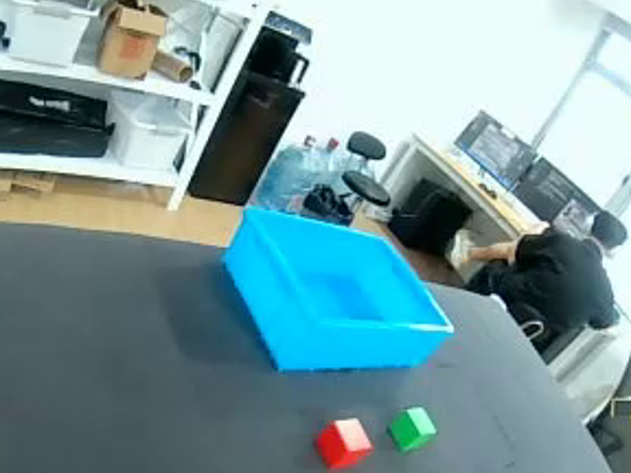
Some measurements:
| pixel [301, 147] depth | 7.7 feet |
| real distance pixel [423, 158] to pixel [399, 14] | 3.3 feet |
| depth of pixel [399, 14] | 7.7 feet |
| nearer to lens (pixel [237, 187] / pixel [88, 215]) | pixel [88, 215] |
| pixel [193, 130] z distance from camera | 6.2 feet |
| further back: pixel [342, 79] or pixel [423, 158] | pixel [423, 158] |
